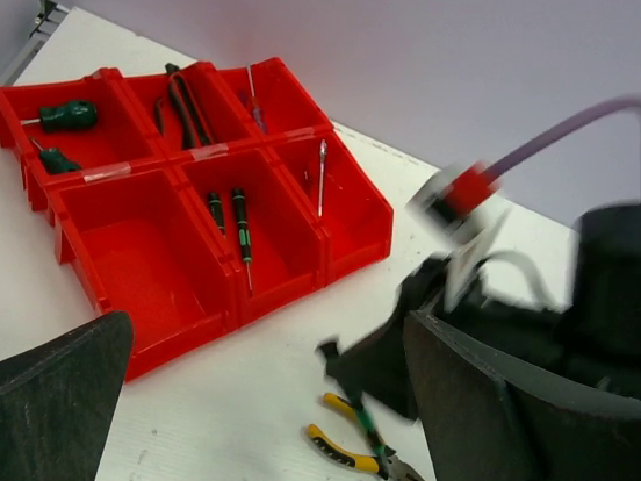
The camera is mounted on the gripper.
Suppose the robot wants the green screwdriver at (52, 158) dead centre in its view. Should it rotate the camera left or right? left
Is a rightward move in the image the correct choice for getting from the green screwdriver at (52, 158) to the pliers at (401, 472)? yes
